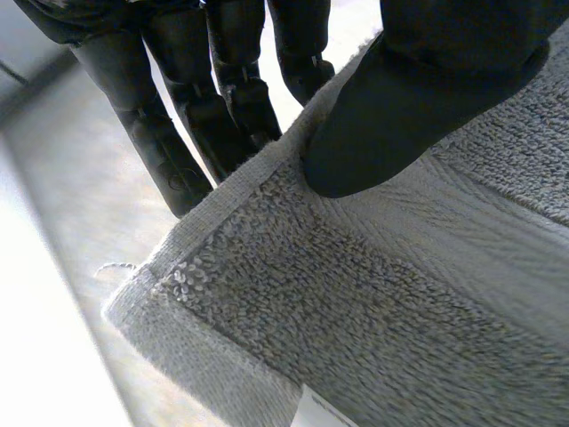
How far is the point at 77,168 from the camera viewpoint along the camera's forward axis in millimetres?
981
